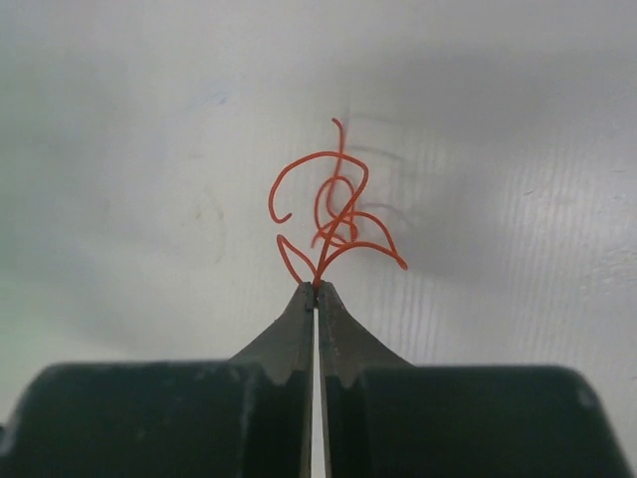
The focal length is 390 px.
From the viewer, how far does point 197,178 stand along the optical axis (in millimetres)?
236

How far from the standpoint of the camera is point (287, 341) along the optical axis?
90mm

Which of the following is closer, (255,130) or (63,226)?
(255,130)

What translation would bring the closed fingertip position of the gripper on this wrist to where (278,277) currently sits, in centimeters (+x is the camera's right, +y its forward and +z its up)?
(-2.3, 7.8, -0.2)

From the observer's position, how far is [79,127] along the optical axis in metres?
0.27

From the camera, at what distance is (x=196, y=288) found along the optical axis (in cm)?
25.2

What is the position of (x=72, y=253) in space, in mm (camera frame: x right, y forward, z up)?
(-187, 290, -7)

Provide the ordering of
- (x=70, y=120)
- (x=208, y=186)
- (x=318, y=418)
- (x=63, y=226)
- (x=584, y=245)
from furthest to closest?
(x=63, y=226), (x=70, y=120), (x=208, y=186), (x=584, y=245), (x=318, y=418)

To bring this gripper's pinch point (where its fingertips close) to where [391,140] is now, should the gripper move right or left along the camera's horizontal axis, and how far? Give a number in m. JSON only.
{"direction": "right", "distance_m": 0.037}

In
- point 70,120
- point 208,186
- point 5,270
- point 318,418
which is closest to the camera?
point 318,418

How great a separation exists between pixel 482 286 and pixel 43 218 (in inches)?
12.33

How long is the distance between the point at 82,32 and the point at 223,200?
0.15 meters

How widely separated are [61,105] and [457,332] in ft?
0.97

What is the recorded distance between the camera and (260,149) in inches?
8.54

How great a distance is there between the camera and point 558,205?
168 millimetres

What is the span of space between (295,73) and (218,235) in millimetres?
104

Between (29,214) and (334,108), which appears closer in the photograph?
(334,108)

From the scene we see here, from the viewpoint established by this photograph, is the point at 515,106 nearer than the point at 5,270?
Yes

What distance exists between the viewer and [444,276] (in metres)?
0.19

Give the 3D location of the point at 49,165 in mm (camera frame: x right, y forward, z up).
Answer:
(-199, 283, 58)

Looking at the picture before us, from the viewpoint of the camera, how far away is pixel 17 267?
1.045ft

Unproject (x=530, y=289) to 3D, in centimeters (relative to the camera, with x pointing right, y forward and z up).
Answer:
(9.8, 17.9, -2.1)

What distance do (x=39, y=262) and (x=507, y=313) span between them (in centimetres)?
33.6

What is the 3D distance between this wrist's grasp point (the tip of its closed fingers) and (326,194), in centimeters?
7.3

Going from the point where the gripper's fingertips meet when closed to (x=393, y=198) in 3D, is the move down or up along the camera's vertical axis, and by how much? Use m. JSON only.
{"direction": "up", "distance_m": 0.040}

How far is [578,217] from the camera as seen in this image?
166 millimetres

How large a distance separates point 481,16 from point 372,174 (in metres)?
0.08
